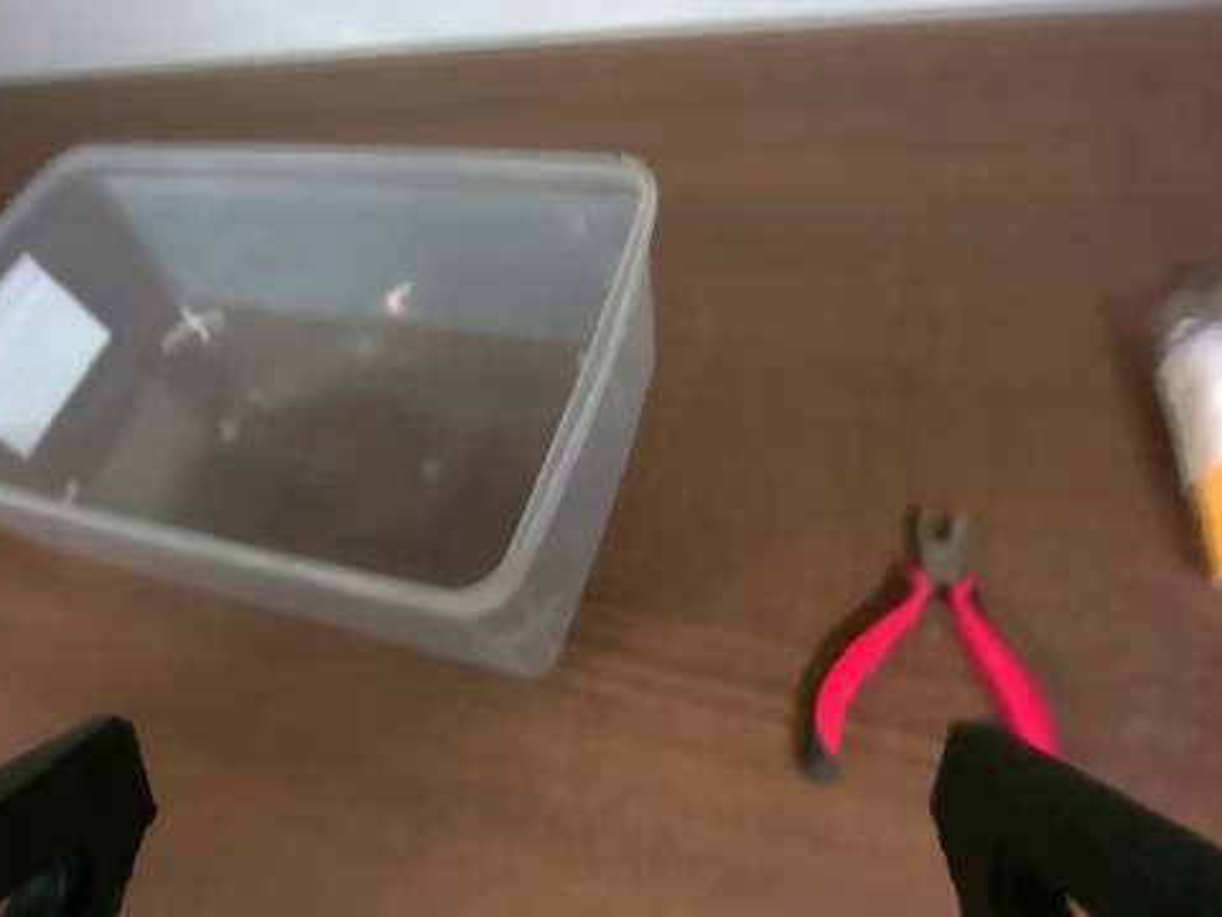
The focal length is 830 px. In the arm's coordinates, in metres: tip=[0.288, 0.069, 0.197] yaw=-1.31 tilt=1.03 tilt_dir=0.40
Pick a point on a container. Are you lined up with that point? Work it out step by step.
Container: pixel (337, 164)
Spot straight below the gripper: (676, 913)
Error right in the picture: about -0.112 m
Error up in the picture: about 0.274 m
Picture right, in the arm's axes = (cos(yaw), sin(yaw)) = (cos(-1.31), sin(-1.31)) = (0.258, -0.966)
Picture up, in the arm's axes = (-sin(yaw), cos(yaw)) = (0.966, 0.258)
Move = error right * picture right + error up * picture up = -0.112 * (0.258, -0.966) + 0.274 * (0.966, 0.258) = (0.236, 0.179) m
Goal = tip + move = (0.288, 0.069) + (0.236, 0.179) = (0.524, 0.248) m
Distance to move = sqrt(0.236^2 + 0.179^2) = 0.296 m
Lined up (within 0.02 m)? 0.296 >= 0.02, so no
